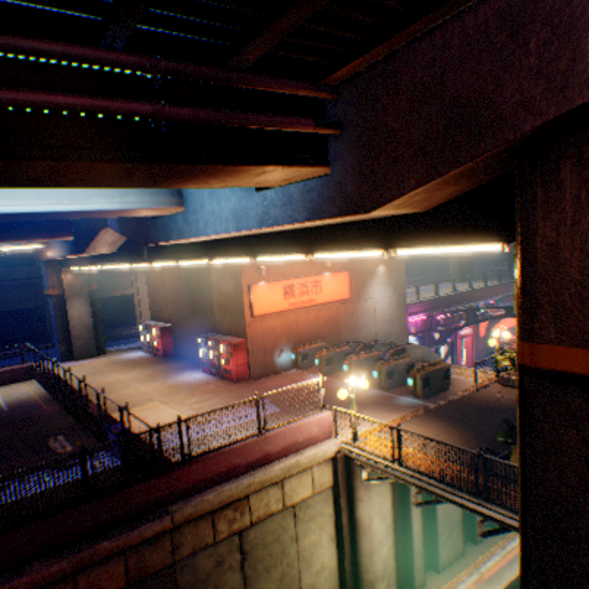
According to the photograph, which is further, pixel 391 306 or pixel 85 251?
pixel 391 306

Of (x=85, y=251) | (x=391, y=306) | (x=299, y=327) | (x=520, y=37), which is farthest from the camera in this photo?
(x=391, y=306)

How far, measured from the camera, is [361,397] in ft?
63.5

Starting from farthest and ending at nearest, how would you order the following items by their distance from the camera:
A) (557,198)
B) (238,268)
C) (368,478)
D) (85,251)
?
1. (238,268)
2. (85,251)
3. (368,478)
4. (557,198)

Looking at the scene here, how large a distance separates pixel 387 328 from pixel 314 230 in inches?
780

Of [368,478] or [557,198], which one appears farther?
[368,478]

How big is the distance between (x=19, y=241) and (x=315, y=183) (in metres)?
16.8

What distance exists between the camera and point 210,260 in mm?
14343

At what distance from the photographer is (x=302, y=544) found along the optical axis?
14551mm

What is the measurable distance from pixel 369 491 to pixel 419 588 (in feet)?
16.7

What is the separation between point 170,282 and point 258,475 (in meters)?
18.0

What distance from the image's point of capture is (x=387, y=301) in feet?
96.1

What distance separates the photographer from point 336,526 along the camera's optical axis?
50.7 feet

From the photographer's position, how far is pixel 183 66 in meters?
5.86

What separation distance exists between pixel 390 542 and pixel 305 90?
14.8m

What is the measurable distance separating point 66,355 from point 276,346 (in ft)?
51.0

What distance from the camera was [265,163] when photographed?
716cm

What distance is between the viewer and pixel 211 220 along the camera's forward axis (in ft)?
36.5

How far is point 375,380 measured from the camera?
20057 millimetres

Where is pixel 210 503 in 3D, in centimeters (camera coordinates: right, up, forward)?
(-227, -554, 1212)

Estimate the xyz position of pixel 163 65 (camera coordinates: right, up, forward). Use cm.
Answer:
(-161, 278, 565)

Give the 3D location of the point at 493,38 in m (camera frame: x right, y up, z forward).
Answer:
(2.26, 2.94, 5.72)

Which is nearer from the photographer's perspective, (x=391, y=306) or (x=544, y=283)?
(x=544, y=283)
